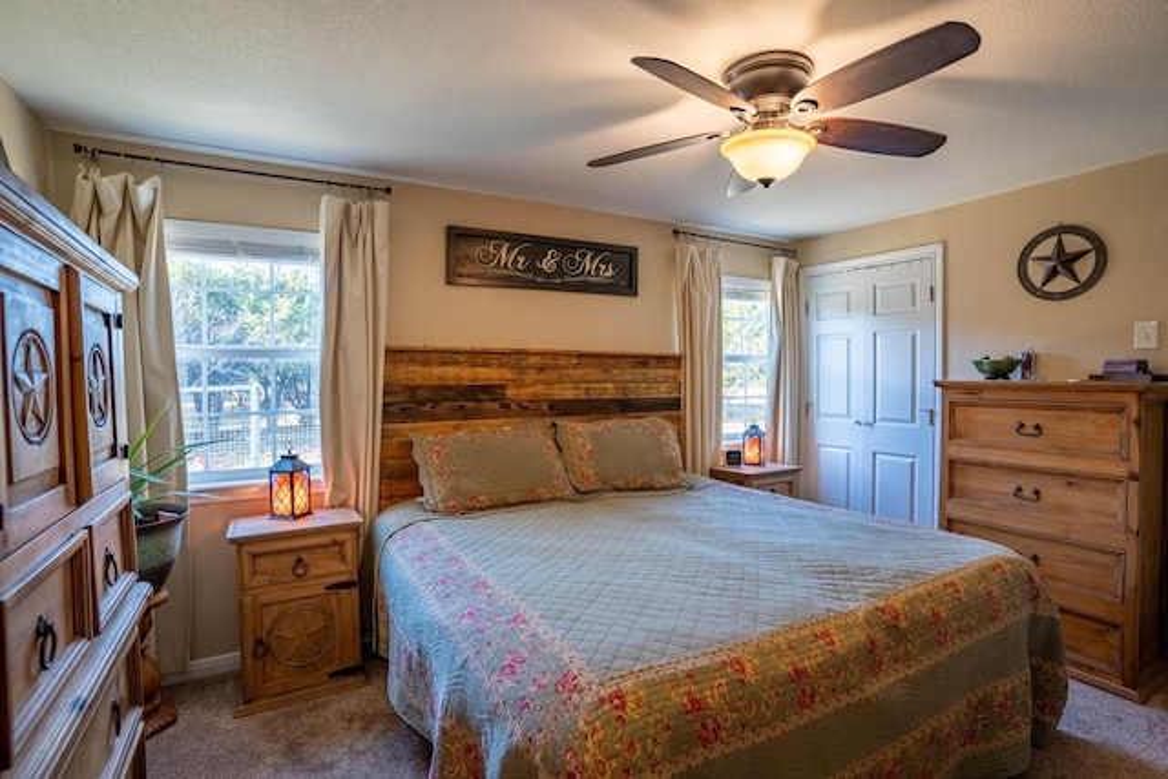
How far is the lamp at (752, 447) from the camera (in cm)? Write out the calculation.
Edges: (752, 423), (752, 465)
Actual size ≈ 28.5 cm
Size in pixels = 465 - 423 = 42 px
Focal length ≈ 600 px
Distance = focal length · actual size / size in pixels = 600 · 28.5 / 42 = 407.1 cm
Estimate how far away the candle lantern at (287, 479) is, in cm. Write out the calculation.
Edges: (289, 449), (291, 518)
Actual size ≈ 30.7 cm
Size in pixels = √((291 - 289)² + (518 - 449)²) = 69 px
Distance = focal length · actual size / size in pixels = 600 · 30.7 / 69 = 267.0 cm
